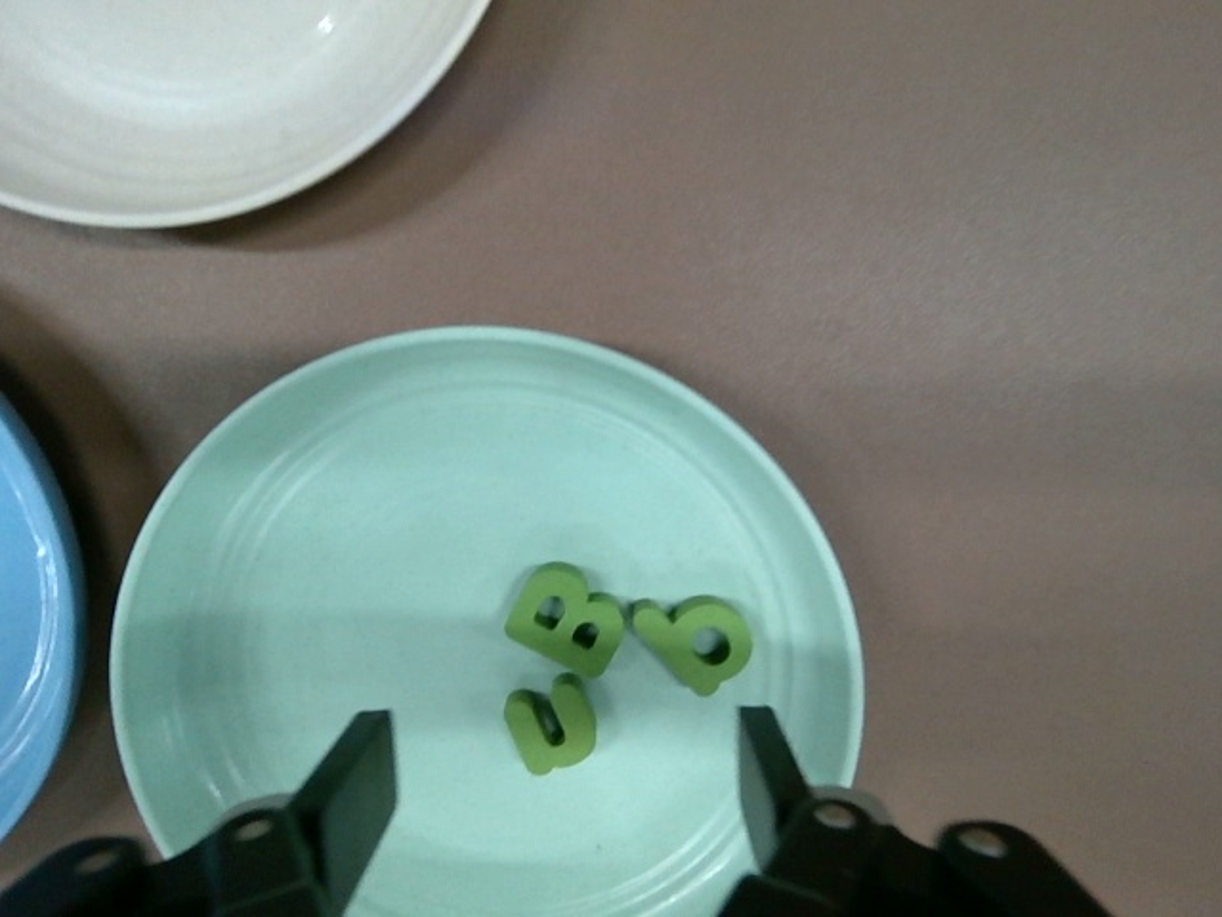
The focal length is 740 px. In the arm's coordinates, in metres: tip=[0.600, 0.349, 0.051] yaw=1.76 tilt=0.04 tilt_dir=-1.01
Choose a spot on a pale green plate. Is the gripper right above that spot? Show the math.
Pale green plate: pixel (382, 497)
Spot straight below the gripper: (581, 652)
Offset right in the image ~ -0.057 m
Offset up in the image ~ 0.043 m
Image right, in the arm's axes = (cos(yaw), sin(yaw)) = (cos(1.76), sin(1.76)) = (-0.188, 0.982)
Image up, in the arm's axes = (-sin(yaw), cos(yaw)) = (-0.982, -0.188)
Move = offset right * image right + offset up * image up = -0.057 * (-0.188, 0.982) + 0.043 * (-0.982, -0.188) = (-0.032, -0.064) m
New position = tip + move = (0.600, 0.349) + (-0.032, -0.064) = (0.568, 0.285) m
Length of the move = sqrt((-0.032)**2 + (-0.064)**2) = 0.072 m
Lined up (within 0.02 m)? 0.072 >= 0.02, so no
